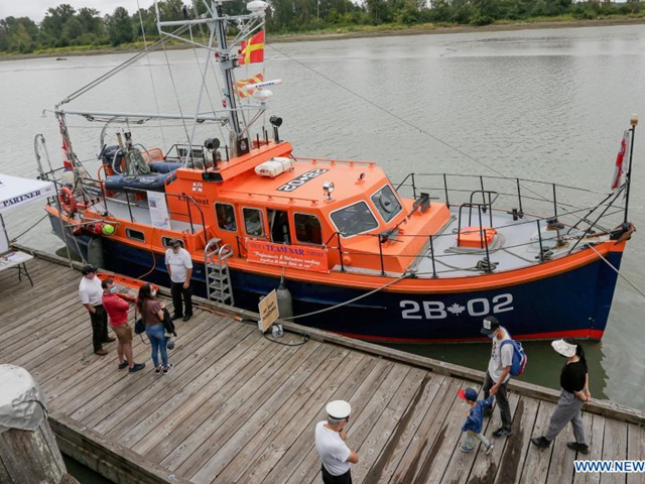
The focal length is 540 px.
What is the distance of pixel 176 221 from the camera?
33.8 ft

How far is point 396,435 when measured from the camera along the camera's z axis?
607 centimetres

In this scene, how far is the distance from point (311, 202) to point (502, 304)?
3.26 m

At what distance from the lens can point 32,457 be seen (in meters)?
1.81

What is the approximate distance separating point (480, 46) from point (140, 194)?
1607 inches

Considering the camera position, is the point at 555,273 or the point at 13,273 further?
the point at 13,273

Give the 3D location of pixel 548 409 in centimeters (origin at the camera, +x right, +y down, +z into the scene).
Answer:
(253, 188, 623)

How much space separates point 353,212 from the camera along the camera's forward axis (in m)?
8.83

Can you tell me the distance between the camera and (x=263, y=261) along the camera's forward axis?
29.7ft

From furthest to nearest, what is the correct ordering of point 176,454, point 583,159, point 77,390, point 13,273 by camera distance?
point 583,159 → point 13,273 → point 77,390 → point 176,454

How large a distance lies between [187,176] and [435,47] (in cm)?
4302

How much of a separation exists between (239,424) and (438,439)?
226cm

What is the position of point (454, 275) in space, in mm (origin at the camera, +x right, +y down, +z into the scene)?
(1953, 503, 8203)

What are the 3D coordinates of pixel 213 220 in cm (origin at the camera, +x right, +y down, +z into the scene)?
(-195, -39, 959)

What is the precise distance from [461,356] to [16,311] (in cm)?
762

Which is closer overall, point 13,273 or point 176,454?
point 176,454

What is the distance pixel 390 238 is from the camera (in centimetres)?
890

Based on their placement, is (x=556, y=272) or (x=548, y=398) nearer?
(x=548, y=398)

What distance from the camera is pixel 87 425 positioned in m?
6.41

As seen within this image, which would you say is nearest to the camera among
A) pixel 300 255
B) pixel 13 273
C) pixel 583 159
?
pixel 300 255

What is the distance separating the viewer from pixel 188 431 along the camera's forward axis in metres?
6.23

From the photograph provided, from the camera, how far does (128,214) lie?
11.2 meters

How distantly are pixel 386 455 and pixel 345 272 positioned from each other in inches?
128
